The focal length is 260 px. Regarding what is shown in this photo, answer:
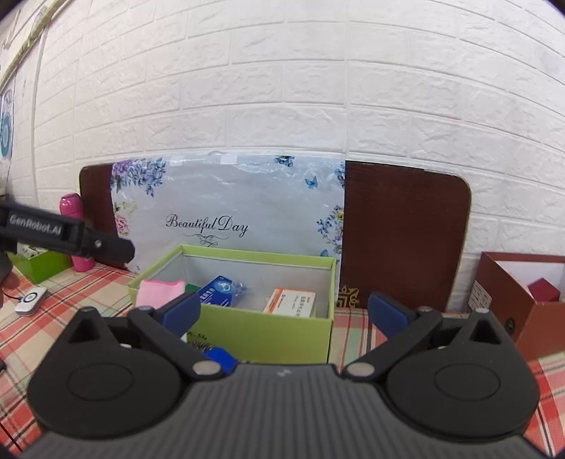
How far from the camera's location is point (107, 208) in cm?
51.3

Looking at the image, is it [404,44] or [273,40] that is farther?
[273,40]

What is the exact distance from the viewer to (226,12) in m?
0.356

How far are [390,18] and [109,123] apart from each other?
2.012 feet

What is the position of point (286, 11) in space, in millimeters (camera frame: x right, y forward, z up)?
(6, 336, 372)

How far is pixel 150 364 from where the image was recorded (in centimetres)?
5.3

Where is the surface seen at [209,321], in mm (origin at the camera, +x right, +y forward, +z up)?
(-88, 294, -112)

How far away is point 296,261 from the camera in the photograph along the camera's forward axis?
1.373 feet

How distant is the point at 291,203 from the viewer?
1.337ft

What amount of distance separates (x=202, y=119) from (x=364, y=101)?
279 millimetres

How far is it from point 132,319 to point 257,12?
493mm

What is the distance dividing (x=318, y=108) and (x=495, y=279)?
0.391 m

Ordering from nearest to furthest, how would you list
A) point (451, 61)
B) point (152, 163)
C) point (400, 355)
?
point (400, 355) → point (451, 61) → point (152, 163)

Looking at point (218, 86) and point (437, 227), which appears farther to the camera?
point (218, 86)

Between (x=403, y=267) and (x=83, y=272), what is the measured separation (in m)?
0.707

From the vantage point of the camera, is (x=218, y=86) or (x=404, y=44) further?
(x=218, y=86)

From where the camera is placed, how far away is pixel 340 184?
15.07 inches

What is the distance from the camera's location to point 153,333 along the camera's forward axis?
0.070 m

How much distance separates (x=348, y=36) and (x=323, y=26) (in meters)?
0.045

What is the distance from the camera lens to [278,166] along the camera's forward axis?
15.66 inches

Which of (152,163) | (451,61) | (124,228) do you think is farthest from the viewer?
(124,228)

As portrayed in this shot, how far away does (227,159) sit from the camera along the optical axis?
0.415 meters

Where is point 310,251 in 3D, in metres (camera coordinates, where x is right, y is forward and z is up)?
(0.044, 0.422, -0.037)
